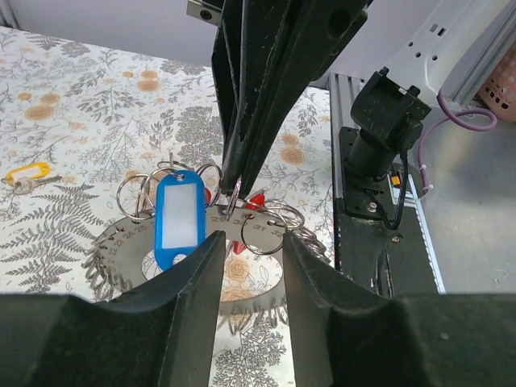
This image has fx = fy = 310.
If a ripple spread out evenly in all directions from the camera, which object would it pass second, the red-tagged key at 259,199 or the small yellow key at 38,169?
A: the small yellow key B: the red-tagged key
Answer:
A
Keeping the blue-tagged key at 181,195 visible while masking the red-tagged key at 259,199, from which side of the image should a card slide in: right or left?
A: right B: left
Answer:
A
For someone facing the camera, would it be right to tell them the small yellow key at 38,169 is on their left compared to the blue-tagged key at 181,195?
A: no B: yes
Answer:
A
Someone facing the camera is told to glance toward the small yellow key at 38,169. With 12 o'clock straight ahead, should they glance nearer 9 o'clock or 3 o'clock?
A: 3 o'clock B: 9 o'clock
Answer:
A
